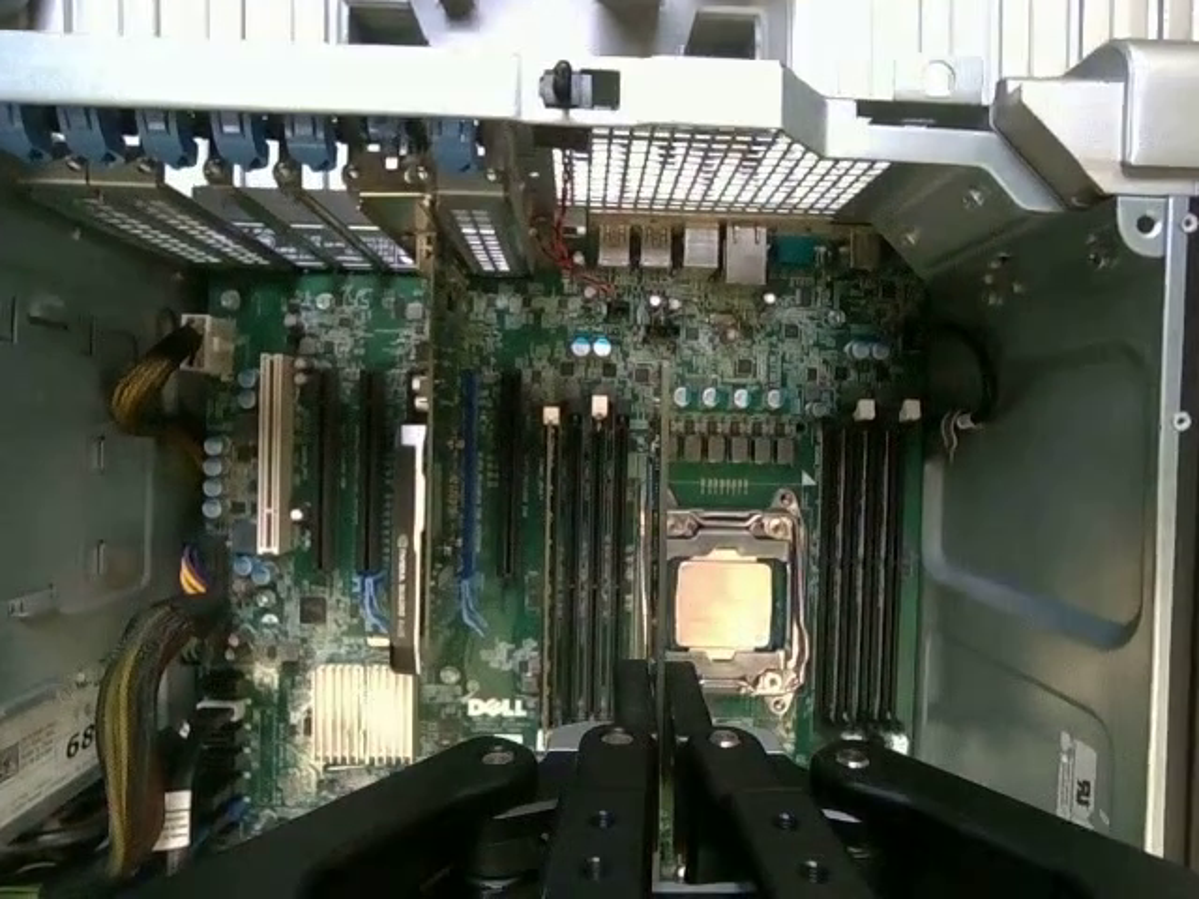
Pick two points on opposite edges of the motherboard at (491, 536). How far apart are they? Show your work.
Actual span ≈ 30.9 cm
Edges: (229, 557), (916, 504)
Span in pixels = √((916 − 229)² + (557 − 504)²) = 689 px
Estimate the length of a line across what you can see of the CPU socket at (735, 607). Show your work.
Actual span ≈ 8.2 cm
Edges: (734, 513), (737, 694)
Span in pixels = √((737 − 734)² + (694 − 513)²) = 181 px
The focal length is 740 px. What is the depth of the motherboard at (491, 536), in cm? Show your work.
Distance from the camera = focal length × actual span / span in pixels = 740 × 30.9 / 689 = 33.2 cm
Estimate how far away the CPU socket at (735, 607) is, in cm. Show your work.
Distance from the camera = focal length × actual span / span in pixels = 740 × 8.2 / 181 = 33.5 cm
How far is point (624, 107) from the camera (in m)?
0.180
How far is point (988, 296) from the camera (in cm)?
28.2
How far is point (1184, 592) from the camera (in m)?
0.186
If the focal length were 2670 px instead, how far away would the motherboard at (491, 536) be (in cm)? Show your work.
Distance from the camera = focal length × actual span / span in pixels = 2670 × 30.9 / 689 = 119.7 cm
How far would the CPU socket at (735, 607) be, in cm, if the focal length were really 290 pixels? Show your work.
Distance from the camera = focal length × actual span / span in pixels = 290 × 8.2 / 181 = 13.1 cm
